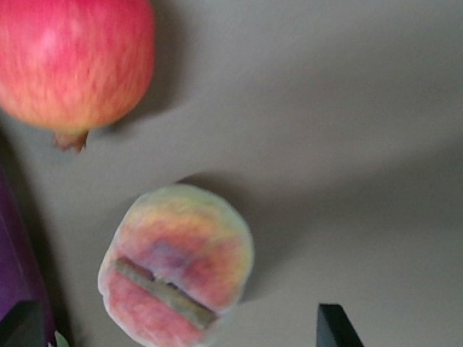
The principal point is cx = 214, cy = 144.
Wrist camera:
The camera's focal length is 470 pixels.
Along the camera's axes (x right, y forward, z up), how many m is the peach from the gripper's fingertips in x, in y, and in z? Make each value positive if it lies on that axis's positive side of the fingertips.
-0.006, 0.041, 0.005
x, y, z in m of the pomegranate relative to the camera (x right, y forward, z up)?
-0.056, 0.178, 0.037
